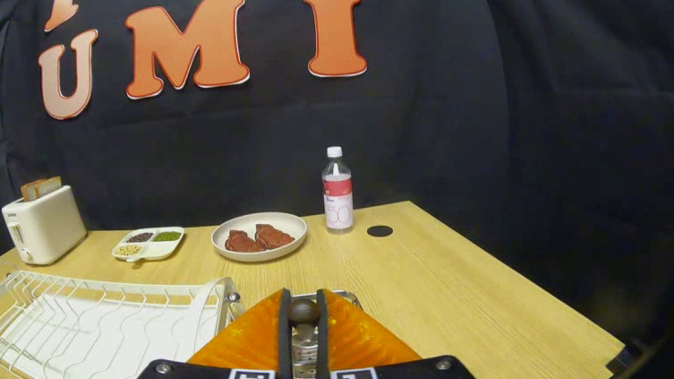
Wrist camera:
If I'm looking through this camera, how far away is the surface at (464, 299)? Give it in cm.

33.8 centimeters

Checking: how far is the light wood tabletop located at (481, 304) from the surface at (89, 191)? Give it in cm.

100.3 centimeters

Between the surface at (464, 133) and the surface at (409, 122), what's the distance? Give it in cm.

19.4 centimeters

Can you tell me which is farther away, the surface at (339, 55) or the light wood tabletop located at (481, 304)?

the surface at (339, 55)

